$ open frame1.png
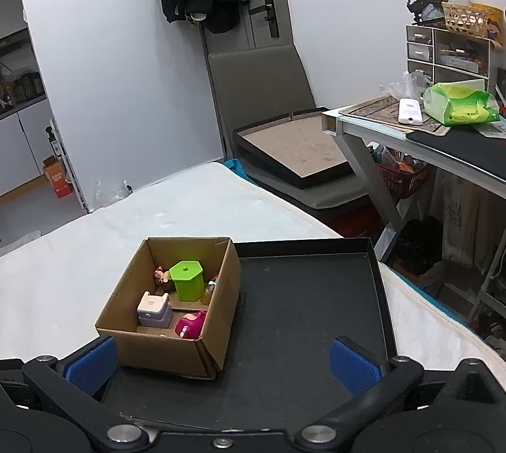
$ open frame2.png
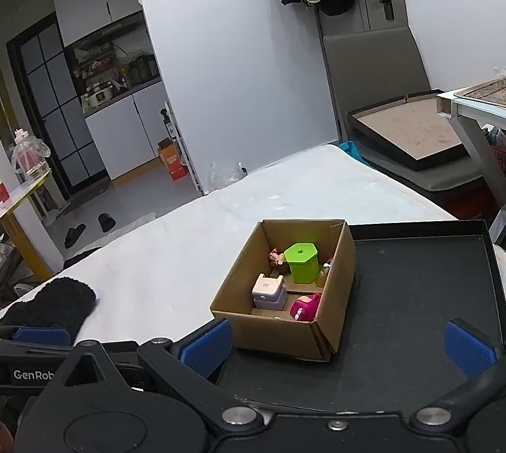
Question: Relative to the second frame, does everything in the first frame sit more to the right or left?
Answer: left

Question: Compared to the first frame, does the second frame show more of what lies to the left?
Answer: yes

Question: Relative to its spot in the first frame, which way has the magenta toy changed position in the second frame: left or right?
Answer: right

